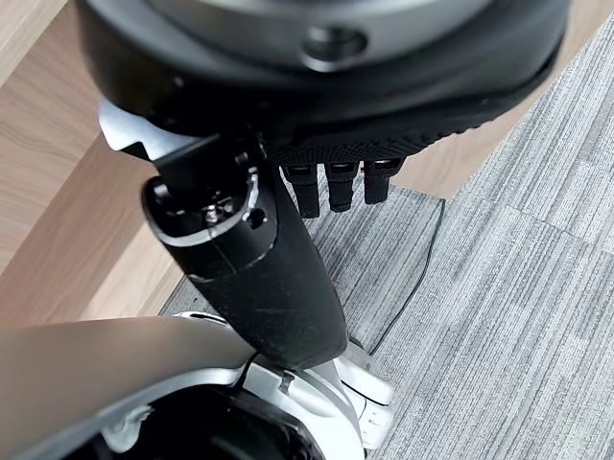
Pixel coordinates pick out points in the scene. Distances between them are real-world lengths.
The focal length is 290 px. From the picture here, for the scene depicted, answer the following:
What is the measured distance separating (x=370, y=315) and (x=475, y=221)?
25.6 centimetres

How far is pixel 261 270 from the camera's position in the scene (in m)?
0.07

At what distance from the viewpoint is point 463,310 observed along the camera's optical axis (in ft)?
1.65

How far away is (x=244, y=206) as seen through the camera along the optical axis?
64 millimetres

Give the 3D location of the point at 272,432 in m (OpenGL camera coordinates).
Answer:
(-0.012, -0.069, -0.103)

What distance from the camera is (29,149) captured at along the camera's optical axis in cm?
48.5

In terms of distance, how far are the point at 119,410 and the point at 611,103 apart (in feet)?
2.74

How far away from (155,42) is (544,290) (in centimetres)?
63.3

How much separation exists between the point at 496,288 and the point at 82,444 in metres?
0.58

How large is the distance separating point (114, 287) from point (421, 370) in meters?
0.52

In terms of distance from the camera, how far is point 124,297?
18.01 inches

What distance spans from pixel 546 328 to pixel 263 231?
1.964ft

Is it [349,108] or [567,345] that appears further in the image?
[567,345]

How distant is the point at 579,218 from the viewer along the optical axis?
509 millimetres

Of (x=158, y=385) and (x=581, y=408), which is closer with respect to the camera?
(x=158, y=385)

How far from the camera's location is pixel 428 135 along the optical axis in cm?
6.0

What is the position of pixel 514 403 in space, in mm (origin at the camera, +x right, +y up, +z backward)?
(332, -264, -462)

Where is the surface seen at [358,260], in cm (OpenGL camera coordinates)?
(9.7, -4.0, -54.0)

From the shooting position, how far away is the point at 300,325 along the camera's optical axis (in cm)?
8.7

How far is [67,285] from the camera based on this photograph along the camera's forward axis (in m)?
0.48

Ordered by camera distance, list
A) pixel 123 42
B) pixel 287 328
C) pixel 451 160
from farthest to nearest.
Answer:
1. pixel 451 160
2. pixel 287 328
3. pixel 123 42

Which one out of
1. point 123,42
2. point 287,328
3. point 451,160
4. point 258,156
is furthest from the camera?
point 451,160
